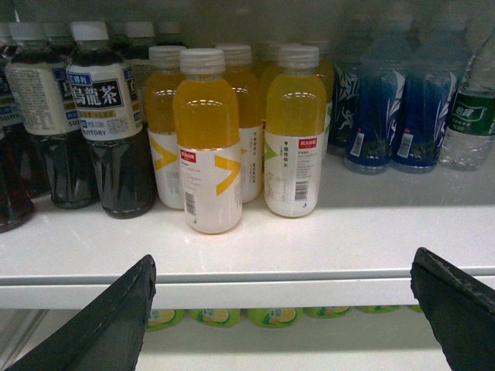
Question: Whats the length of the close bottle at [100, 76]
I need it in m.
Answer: Roughly 0.205m.

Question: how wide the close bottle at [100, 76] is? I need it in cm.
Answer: Roughly 5.8cm.

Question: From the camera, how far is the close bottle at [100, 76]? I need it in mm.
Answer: Roughly 288mm.

